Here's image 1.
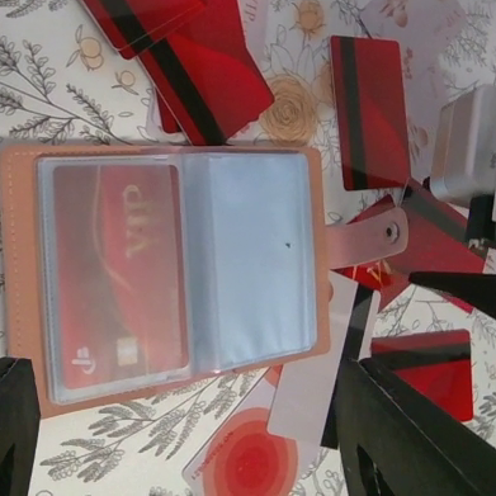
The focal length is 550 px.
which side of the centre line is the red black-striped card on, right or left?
right
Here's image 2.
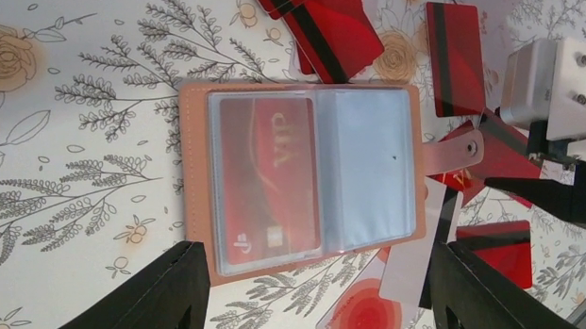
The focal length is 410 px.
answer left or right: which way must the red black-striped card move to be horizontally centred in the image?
left
